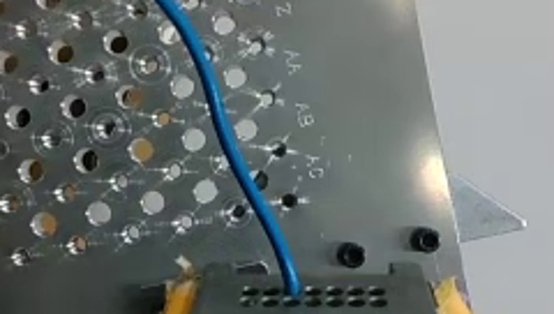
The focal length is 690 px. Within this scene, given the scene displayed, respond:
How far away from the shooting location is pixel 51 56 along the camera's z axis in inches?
10.28

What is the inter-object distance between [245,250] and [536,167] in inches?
4.97

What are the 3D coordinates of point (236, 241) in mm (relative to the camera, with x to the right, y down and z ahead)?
(-15, 32, 262)

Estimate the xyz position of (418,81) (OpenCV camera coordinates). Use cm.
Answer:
(5.4, -2.9, 26.7)

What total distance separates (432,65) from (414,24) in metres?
0.024

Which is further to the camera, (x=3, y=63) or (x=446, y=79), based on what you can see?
(x=446, y=79)

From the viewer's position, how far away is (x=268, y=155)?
0.263 m

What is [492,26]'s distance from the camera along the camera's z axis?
283mm

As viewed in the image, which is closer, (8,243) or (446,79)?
(8,243)

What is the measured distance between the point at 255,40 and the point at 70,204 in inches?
3.61

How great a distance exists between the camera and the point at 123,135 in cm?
26.0

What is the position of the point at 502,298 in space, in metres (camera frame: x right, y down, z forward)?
(0.095, 0.060, 0.286)

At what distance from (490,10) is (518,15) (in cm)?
1.1

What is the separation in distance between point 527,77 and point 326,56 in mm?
86

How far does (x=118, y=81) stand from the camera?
26.1 centimetres

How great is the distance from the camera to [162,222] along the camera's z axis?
10.26 inches

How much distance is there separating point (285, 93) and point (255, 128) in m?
0.017

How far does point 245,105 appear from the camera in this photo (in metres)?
0.263

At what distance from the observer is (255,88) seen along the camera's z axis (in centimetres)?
26.3

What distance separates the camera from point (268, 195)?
263mm

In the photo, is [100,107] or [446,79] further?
[446,79]
